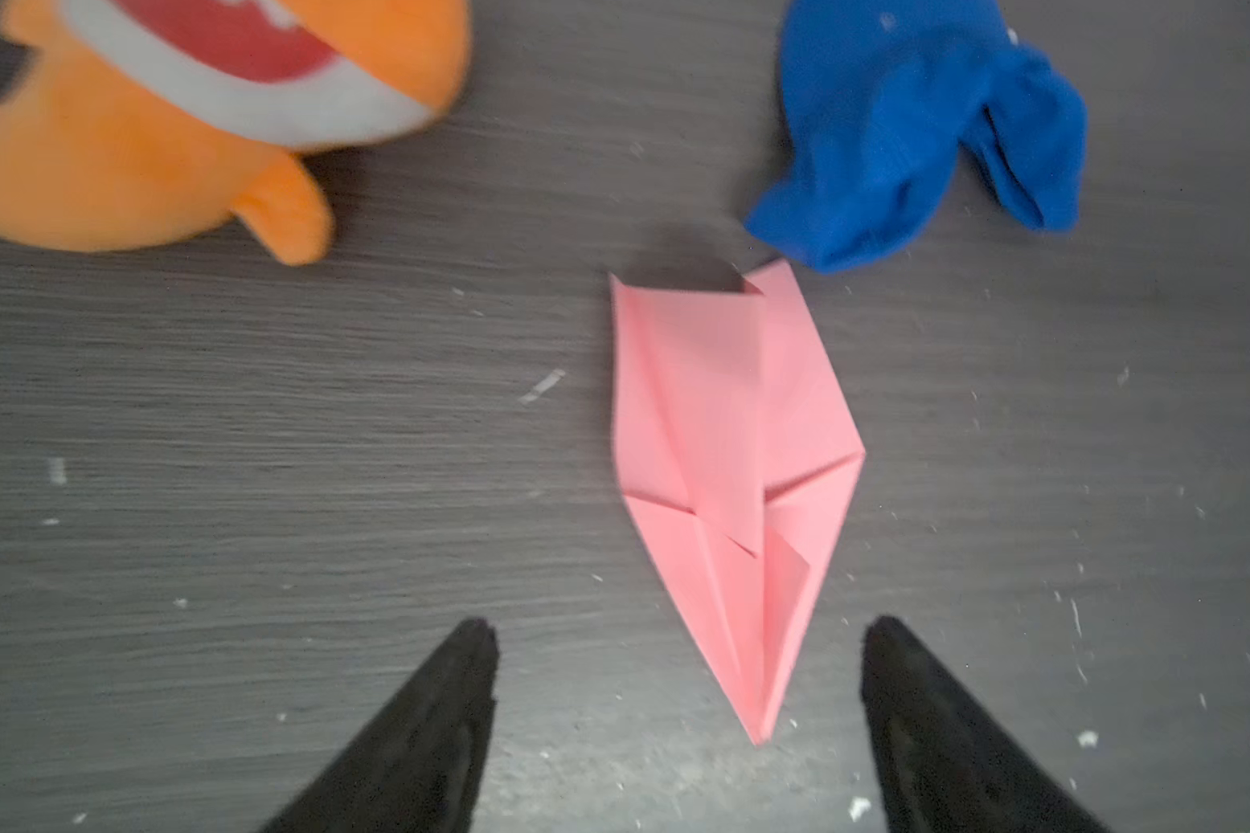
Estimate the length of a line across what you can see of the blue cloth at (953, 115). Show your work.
Real size ≈ 15.2 cm
Edges: (779, 82), (1085, 141)
Size in pixels = √((1085 - 779)² + (141 - 82)²) = 312 px
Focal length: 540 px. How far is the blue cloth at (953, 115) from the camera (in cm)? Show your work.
Distance = focal length × real size / size in pixels = 540 × 15.2 / 312 = 26.3 cm
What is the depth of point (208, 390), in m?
0.226
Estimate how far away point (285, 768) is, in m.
0.213
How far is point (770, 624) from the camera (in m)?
0.256
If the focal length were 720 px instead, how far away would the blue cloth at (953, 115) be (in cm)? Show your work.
Distance = focal length × real size / size in pixels = 720 × 15.2 / 312 = 35.1 cm
